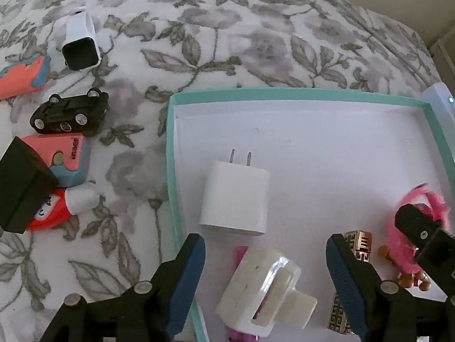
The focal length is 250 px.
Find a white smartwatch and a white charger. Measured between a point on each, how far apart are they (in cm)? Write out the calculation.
White smartwatch: at (79, 42), depth ≈ 14.4 cm
White charger: at (234, 195), depth ≈ 15.2 cm
Gap in the image plane ≈ 18.2 cm
Depth gap = 15.2 - 14.4 = 0.8 cm
Distance = sqrt(gap in the image plane^2 + depth gap^2) = sqrt(18.2^2 + 0.8^2) = 18.2 cm
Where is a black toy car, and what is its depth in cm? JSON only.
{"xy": [71, 114], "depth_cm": 13.9}
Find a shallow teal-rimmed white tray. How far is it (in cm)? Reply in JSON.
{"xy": [172, 155], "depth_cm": 15.0}
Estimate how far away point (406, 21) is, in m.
0.41
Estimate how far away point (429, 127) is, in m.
0.26
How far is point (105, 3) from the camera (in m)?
0.21
